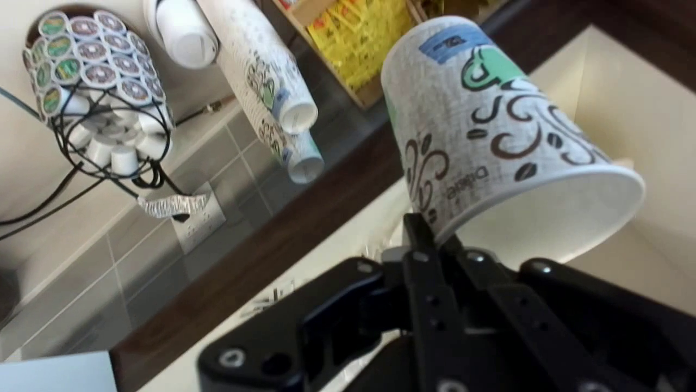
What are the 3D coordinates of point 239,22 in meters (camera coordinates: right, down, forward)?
(-0.172, -0.273, 0.623)

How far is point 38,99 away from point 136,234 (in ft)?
1.366

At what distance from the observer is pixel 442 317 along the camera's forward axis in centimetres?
9.1

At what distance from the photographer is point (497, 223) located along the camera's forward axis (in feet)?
0.624

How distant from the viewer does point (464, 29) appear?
191 millimetres

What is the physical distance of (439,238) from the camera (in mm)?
142

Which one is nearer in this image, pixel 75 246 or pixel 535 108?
pixel 535 108

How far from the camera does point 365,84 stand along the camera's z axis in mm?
667

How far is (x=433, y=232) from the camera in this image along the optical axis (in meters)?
0.148

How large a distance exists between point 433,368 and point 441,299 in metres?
0.026

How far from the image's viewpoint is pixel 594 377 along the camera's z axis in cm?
7.1

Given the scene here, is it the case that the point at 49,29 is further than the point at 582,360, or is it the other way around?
the point at 49,29

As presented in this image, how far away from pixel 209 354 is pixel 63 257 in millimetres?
1211

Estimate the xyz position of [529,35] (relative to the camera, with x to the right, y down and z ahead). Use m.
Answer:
(0.179, -0.161, 0.397)

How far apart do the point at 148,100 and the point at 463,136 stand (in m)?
0.599

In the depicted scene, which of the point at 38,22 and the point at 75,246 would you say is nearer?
the point at 38,22

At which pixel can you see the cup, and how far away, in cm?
(489, 120), 14.9 cm

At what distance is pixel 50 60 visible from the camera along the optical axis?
0.616 metres
